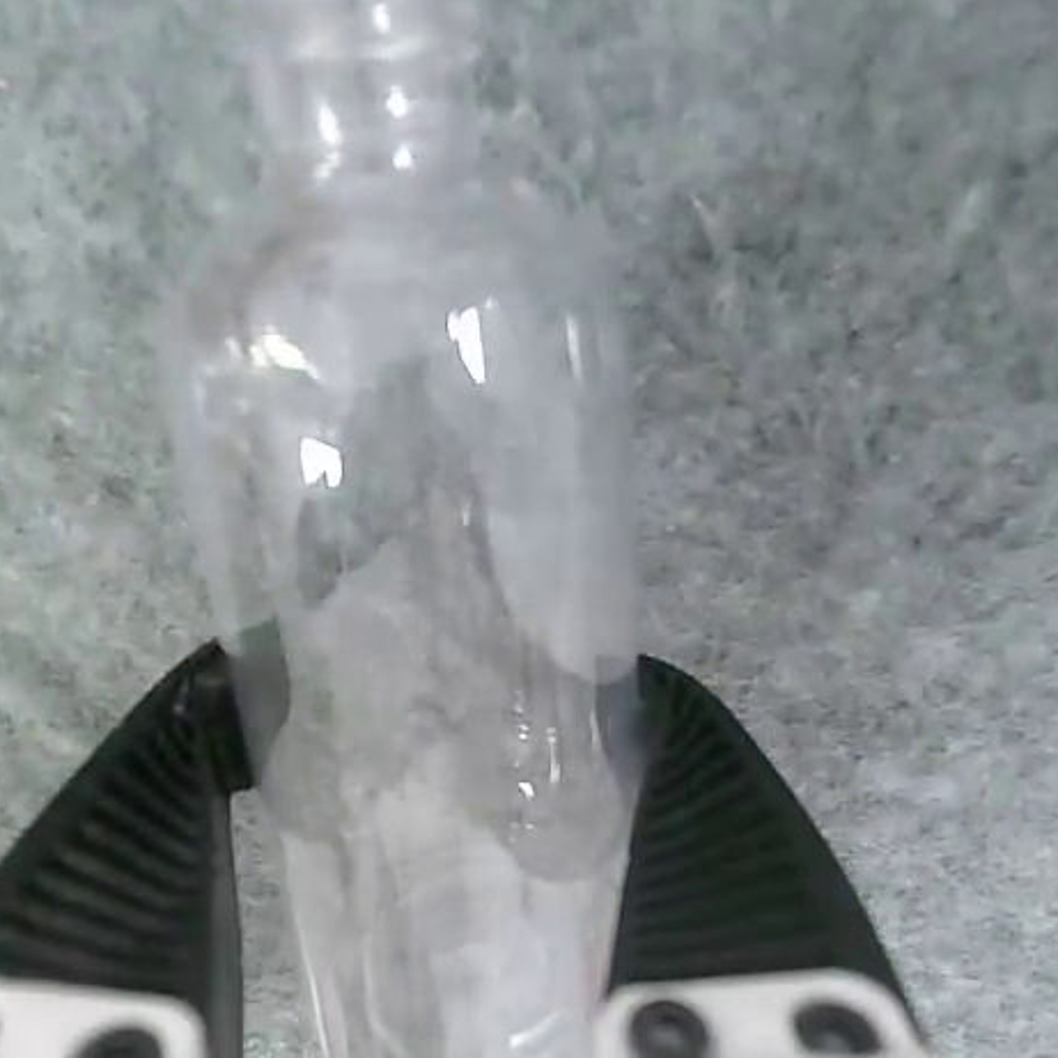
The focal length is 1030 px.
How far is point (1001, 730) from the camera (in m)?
0.161
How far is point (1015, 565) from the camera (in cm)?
14.7
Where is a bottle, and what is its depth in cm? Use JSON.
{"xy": [395, 352], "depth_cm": 12.4}
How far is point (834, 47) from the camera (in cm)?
11.8
